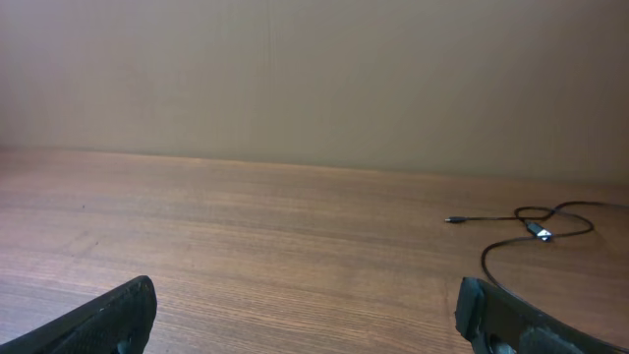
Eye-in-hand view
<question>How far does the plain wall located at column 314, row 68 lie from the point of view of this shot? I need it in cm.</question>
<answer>58.0 cm</answer>
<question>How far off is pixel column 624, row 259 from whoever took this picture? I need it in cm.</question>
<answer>37.8 cm</answer>
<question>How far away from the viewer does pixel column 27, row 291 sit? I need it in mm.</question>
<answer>349 mm</answer>
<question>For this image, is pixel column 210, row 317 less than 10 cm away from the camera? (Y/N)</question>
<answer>N</answer>
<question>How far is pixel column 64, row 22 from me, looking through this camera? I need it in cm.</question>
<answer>63.3 cm</answer>
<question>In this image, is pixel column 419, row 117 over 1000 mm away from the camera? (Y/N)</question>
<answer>N</answer>
